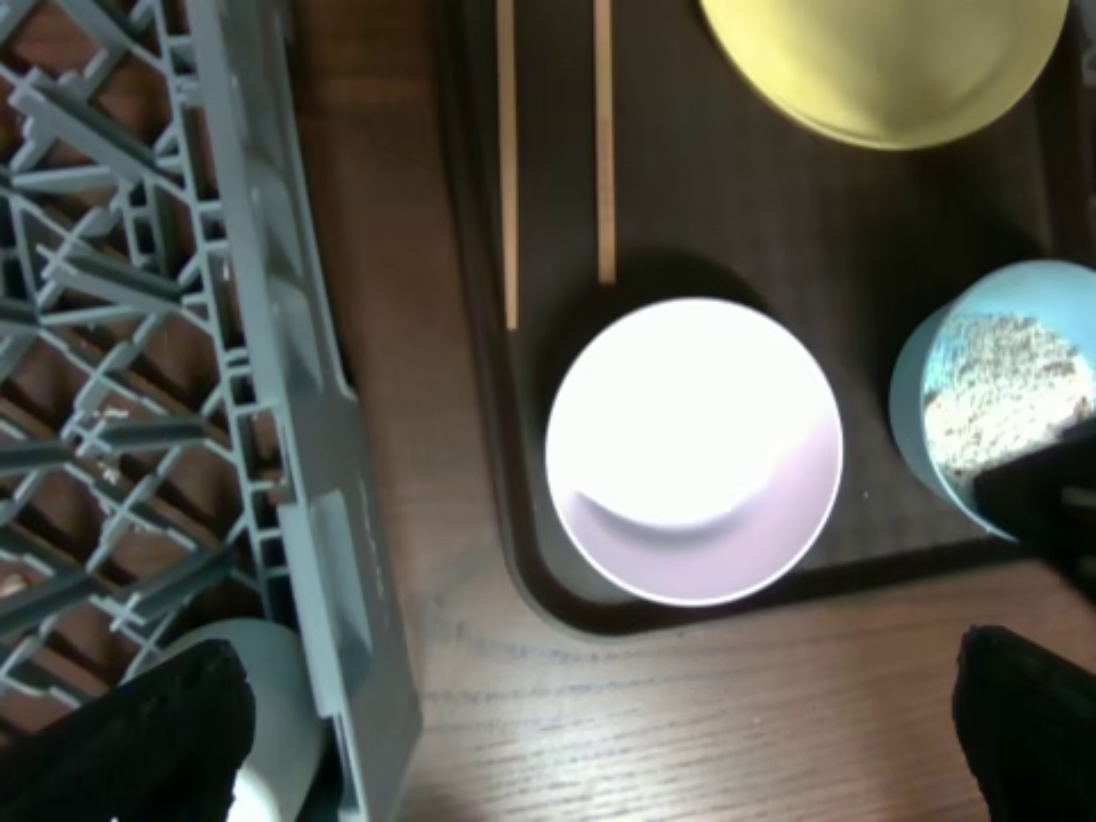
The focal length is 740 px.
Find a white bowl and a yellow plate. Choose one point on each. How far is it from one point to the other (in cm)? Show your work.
White bowl: at (692, 441), depth ~ 33.4 cm
Yellow plate: at (896, 71), depth ~ 34.9 cm
Gap across the image ~ 20.1 cm
Depth gap = 34.9 - 33.4 = 1.5 cm
Total distance = sqrt(gap across the image**2 + depth gap**2) = sqrt(20.1**2 + 1.5**2) = 20.2 cm
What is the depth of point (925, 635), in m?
0.359
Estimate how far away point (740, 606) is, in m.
0.342
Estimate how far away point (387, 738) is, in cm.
26.3
